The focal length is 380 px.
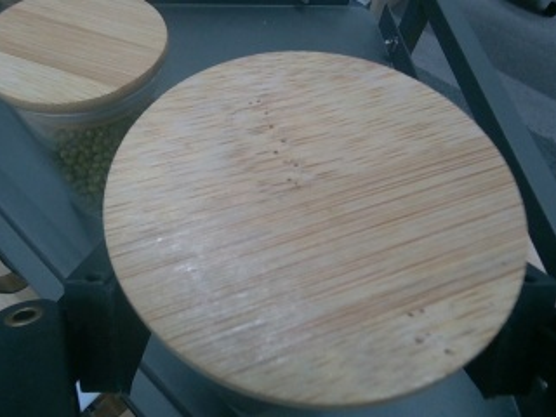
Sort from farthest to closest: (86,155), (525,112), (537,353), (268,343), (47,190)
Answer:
1. (525,112)
2. (47,190)
3. (86,155)
4. (537,353)
5. (268,343)

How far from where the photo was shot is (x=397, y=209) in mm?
73

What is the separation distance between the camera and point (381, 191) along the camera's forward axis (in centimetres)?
7.4

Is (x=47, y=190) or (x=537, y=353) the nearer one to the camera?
(x=537, y=353)

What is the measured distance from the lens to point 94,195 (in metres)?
0.163

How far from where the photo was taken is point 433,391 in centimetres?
16.2

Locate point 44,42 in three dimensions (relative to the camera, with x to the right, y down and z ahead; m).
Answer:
(-0.082, -0.058, 0.127)

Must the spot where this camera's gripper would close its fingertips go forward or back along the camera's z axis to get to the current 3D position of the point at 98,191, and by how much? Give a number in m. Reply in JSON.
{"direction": "forward", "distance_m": 0.047}

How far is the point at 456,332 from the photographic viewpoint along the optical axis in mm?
63

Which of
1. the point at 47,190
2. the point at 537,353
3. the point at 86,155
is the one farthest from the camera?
the point at 47,190

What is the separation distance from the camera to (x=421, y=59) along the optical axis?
146.0 centimetres

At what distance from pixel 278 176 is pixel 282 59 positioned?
3.3 centimetres

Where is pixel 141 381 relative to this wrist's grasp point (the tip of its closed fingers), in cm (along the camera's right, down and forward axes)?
(-5.1, 5.6, 2.0)

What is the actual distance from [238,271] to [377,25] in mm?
273

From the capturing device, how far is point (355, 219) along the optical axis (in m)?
0.071

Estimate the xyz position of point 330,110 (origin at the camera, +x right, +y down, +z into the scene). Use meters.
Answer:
(0.011, -0.021, 0.084)

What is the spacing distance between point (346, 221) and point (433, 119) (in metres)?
0.033

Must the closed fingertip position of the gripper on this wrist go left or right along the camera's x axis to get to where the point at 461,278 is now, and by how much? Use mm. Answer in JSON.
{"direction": "right", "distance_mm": 30}

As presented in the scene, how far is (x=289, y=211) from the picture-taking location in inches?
2.79

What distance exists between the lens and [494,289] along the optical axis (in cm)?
6.7

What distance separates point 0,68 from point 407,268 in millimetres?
137

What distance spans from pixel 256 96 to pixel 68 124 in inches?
2.95

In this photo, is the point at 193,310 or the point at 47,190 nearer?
the point at 193,310

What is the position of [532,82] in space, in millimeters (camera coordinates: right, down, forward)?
(932, -463, 1439)

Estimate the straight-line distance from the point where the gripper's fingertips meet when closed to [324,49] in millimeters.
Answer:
192

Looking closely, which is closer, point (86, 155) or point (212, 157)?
point (212, 157)
